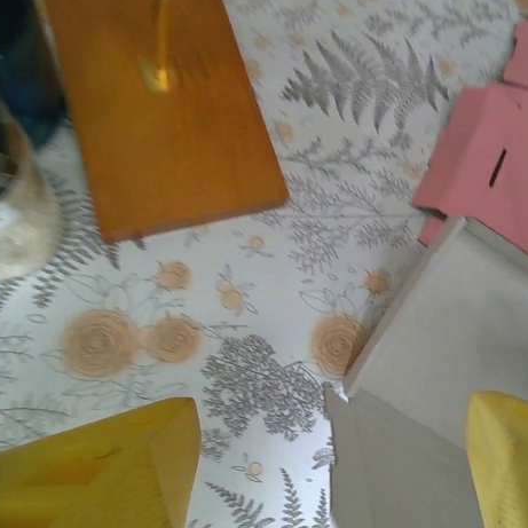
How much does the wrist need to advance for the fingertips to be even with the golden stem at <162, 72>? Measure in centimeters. 25.0 centimeters.
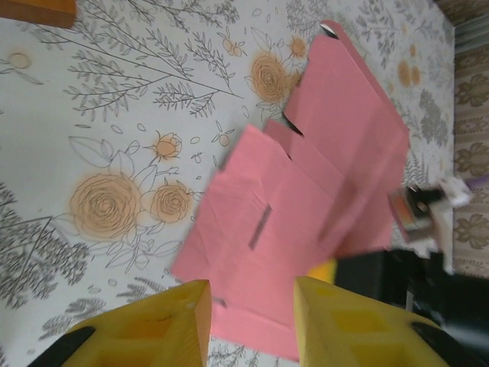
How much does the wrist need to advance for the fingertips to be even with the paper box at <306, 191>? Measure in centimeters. 17.9 centimeters.
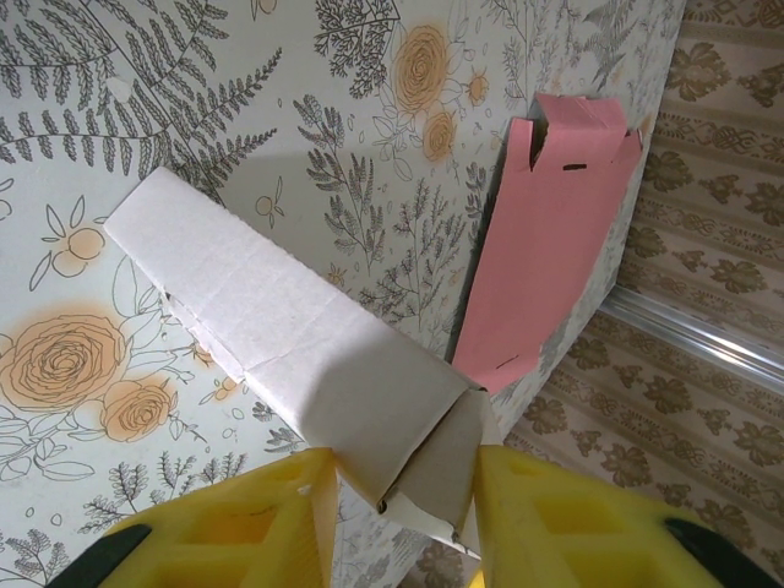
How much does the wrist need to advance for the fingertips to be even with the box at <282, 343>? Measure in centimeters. 2.6 centimeters.
